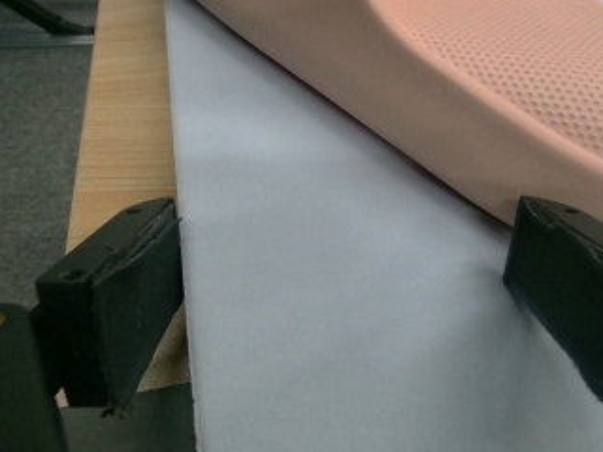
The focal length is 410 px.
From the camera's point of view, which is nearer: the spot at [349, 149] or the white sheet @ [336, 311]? white sheet @ [336, 311]
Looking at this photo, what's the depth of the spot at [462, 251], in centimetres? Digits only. 9.6
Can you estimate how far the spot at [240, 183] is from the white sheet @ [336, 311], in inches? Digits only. 1.5
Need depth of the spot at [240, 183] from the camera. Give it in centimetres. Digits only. 10.1
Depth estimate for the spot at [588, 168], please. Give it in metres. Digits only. 0.088
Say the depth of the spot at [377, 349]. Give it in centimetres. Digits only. 8.3
